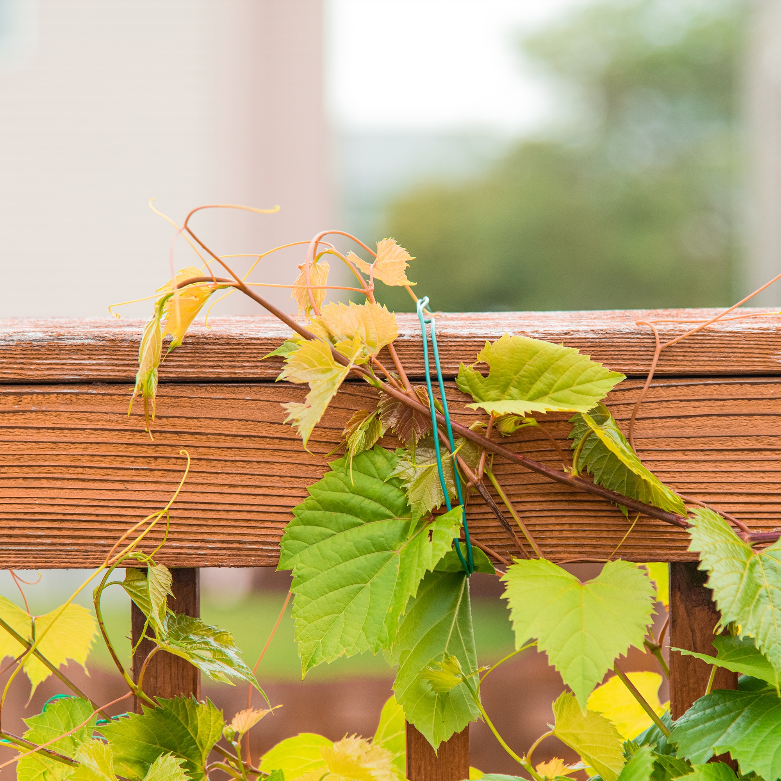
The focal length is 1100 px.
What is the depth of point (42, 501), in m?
0.55
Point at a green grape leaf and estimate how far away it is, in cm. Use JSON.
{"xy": [431, 643], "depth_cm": 54.4}
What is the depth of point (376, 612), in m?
0.52
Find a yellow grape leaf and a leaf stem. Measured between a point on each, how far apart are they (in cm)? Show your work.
Yellow grape leaf: at (317, 378), depth ≈ 50.8 cm
Leaf stem: at (514, 514), depth ≈ 54.6 cm
Offset across the image ≈ 11.6 cm
Depth offset = 54.6 - 50.8 = 3.8 cm
Straight-line distance = √(offset across the image² + depth offset²) = √(11.6² + 3.8²) = 12.2 cm
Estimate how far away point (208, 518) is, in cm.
55.2
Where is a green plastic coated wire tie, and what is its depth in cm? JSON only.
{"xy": [446, 420], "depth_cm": 53.0}
